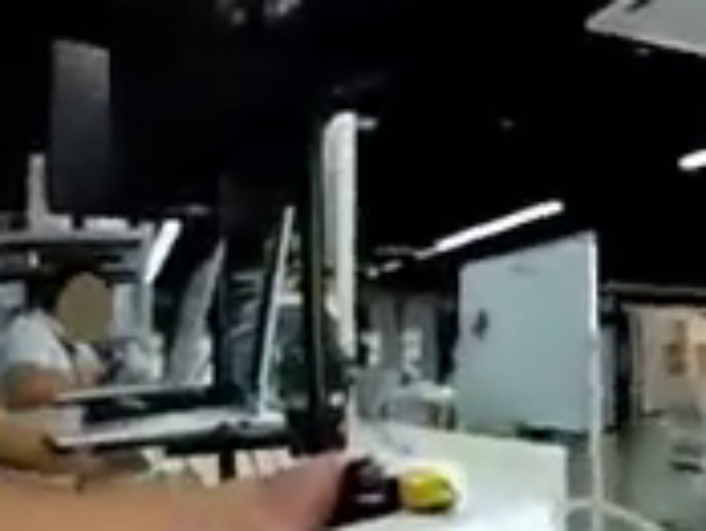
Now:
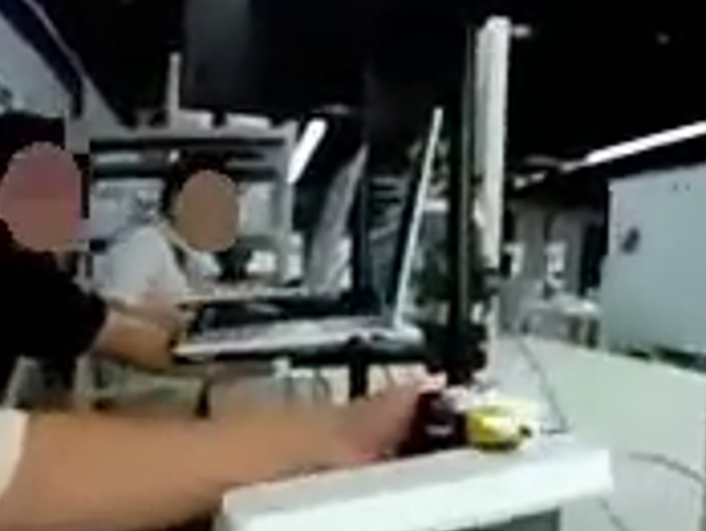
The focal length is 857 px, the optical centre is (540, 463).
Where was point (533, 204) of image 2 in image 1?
[386, 293]
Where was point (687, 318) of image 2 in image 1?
[540, 395]
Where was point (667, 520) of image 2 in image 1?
out of view
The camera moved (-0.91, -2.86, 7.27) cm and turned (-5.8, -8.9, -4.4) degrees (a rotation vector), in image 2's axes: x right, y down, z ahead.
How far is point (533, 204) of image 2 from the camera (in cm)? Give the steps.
Match in image 1: (386, 293)
Lens distortion: too large to triangulate
Depth ≈ 562.9 cm
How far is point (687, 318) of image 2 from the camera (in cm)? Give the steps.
Match in image 1: (540, 395)
Lens distortion: small
Corrected for the turn = (540, 395) rotated by (5.8, 8.9, 4.4) degrees = (684, 311)
Parallax in y = 311 - 318 = -7 px, too small to triangulate
Depth ≈ 259.9 cm
